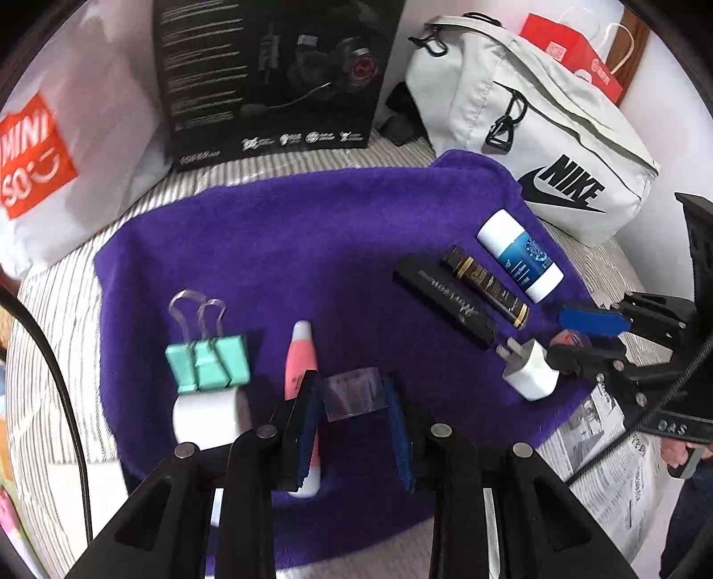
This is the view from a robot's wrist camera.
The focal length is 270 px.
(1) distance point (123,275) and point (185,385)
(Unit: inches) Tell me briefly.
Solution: Estimated: 3.0 in.
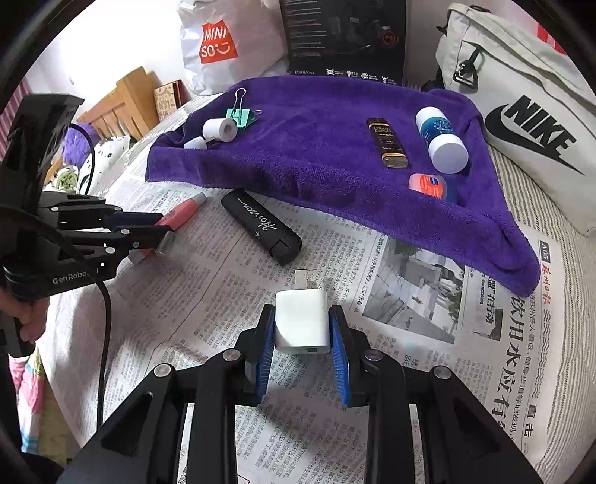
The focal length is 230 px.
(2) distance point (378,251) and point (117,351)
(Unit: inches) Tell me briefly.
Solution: Estimated: 8.1 in.
